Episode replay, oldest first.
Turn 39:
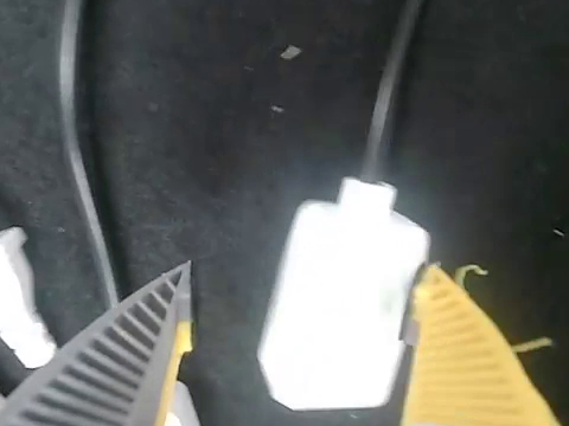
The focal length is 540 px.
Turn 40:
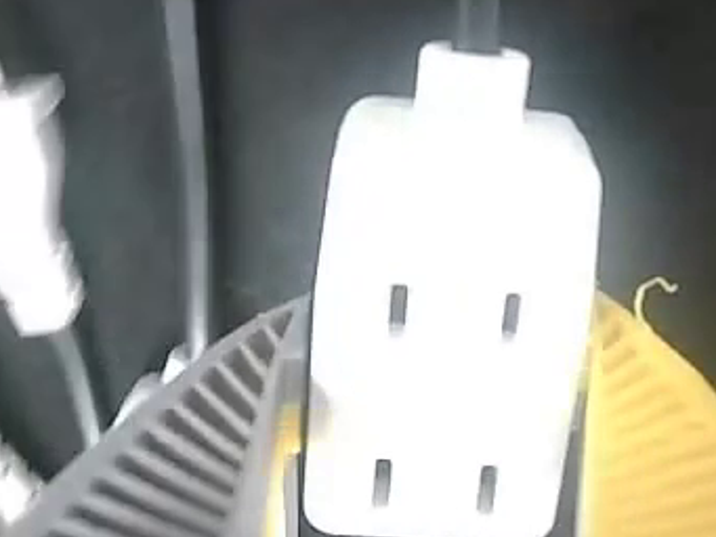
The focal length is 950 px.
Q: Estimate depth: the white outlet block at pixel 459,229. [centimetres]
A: The white outlet block at pixel 459,229 sits about 11.2cm away.
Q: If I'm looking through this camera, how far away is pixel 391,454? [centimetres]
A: It's roughly 12.4cm from the lens.
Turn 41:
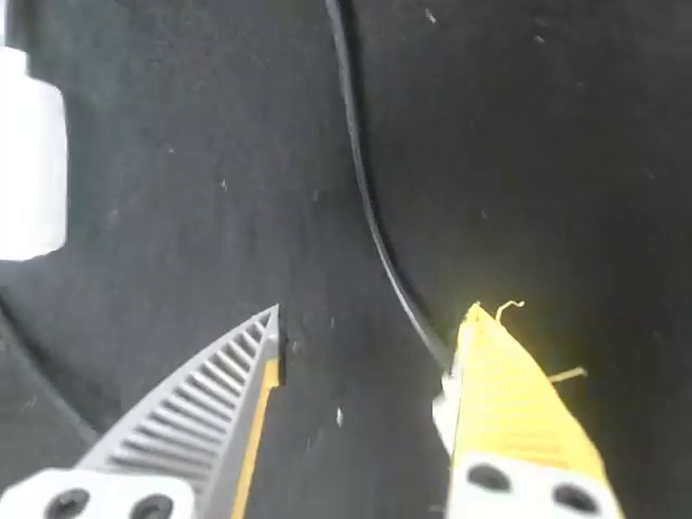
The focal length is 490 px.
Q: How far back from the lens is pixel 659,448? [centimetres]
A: Approximately 17.1cm.
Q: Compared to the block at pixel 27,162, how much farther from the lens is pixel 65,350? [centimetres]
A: Depth difference is 3.0cm.
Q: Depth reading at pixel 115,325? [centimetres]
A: About 16.0cm from the camera.
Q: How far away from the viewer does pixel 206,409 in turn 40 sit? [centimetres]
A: Somewhere near 10.8cm.
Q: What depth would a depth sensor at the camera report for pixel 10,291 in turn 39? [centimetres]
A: I'd say 12.7cm.
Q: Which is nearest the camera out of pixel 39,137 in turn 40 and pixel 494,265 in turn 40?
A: Going with pixel 494,265 in turn 40.
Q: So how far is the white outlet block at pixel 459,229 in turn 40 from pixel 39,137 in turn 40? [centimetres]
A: About 6.4cm, straight-line.
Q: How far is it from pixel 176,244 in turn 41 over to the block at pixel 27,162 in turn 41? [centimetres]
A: That's roughly 4.5cm.
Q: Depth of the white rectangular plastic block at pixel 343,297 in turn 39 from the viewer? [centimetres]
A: Estimated at 12.0cm.
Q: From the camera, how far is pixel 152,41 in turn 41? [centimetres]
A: About 14.3cm.
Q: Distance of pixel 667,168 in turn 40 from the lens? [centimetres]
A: Its depth is about 13.7cm.
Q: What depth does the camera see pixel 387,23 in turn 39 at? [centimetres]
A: I'd say 11.4cm.
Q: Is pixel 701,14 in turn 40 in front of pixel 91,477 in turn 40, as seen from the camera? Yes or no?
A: No.
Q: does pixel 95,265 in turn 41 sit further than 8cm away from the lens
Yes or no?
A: Yes.
